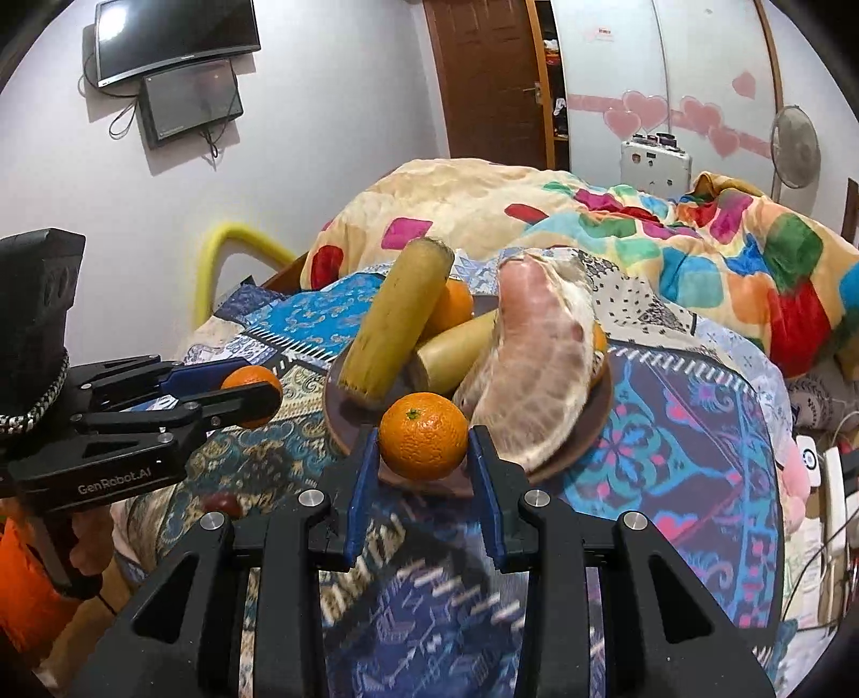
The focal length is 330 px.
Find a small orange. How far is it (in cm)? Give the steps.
Pixel: (422, 430)
Opposite edges: (379, 436), (467, 436)
Apparent size = 467 − 379 = 88 px
Actual size ≈ 3.0 cm
Depth = focal length × actual size / apparent size = 330 × 3.0 / 88 = 11.2 cm
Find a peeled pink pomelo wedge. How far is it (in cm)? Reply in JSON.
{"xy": [526, 386], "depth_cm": 15.1}
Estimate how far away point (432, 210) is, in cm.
61.7
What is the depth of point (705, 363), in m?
0.19
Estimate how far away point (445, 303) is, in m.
0.23
